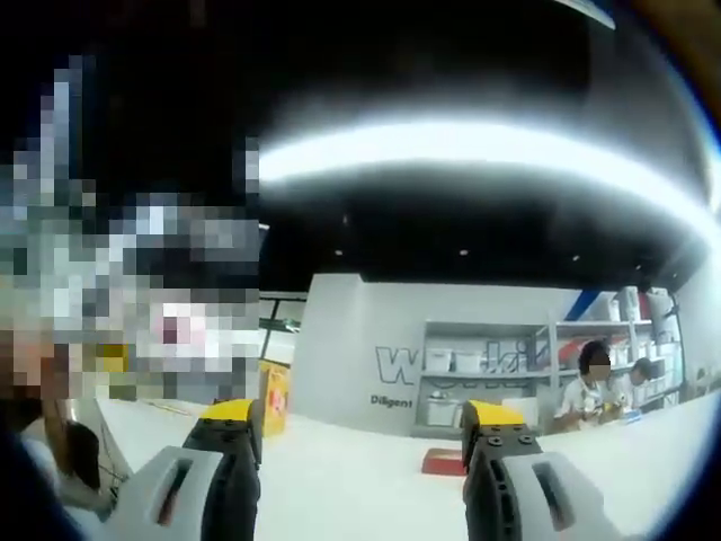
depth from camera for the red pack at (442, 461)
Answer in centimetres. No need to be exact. Looks like 46 centimetres.
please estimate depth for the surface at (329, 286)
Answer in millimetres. Roughly 3512 millimetres from the viewpoint.
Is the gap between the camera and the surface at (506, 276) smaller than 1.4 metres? Nope
